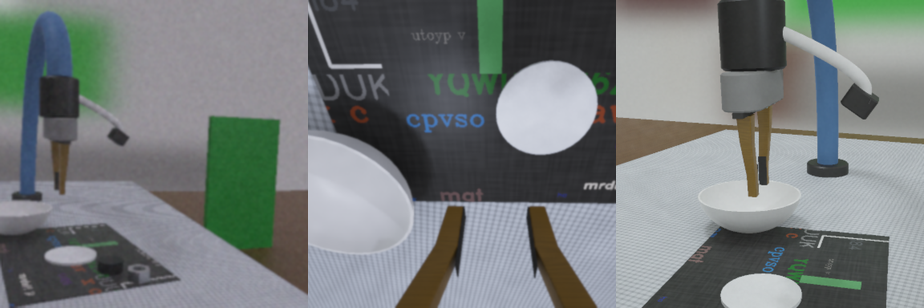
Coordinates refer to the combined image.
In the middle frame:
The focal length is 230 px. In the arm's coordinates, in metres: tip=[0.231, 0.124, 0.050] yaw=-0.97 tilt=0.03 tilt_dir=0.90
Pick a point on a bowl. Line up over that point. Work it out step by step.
Bowl: at (343, 194)
Going straight down, the gripper lands at: (496, 124)
Offset right in the image: about -0.179 m
Offset up in the image: about -0.088 m
Image right, in the arm's axes = (cos(yaw), sin(yaw)) = (cos(-0.97), sin(-0.97)) = (0.565, -0.825)
Image up, in the arm's axes = (-sin(yaw), cos(yaw)) = (0.825, 0.565)
Move = offset right * image right + offset up * image up = -0.179 * (0.565, -0.825) + (-0.088) * (0.825, 0.565) = (-0.174, 0.098) m
Target = tip + move = (0.231, 0.124) + (-0.174, 0.098) = (0.057, 0.222) m
Length of the move = sqrt((-0.174)^2 + 0.098^2) = 0.200 m
Lined up before moving (within 0.02 m)? 0.200 >= 0.02, so no
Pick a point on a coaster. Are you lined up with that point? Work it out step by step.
Coaster: at (546, 108)
Going straight down, the gripper lands at: (496, 124)
Offset right in the image: about 0.045 m
Offset up in the image: about 0.019 m
Image right, in the arm's axes = (cos(yaw), sin(yaw)) = (cos(-0.97), sin(-0.97)) = (0.565, -0.825)
Image up, in the arm's axes = (-sin(yaw), cos(yaw)) = (0.825, 0.565)
Move = offset right * image right + offset up * image up = 0.045 * (0.565, -0.825) + 0.019 * (0.825, 0.565) = (0.041, -0.026) m
Target = tip + move = (0.231, 0.124) + (0.041, -0.026) = (0.272, 0.098) m
Length of the move = sqrt(0.041^2 + (-0.026)^2) = 0.049 m
Lined up (within 0.02 m)? 0.049 >= 0.02, so no
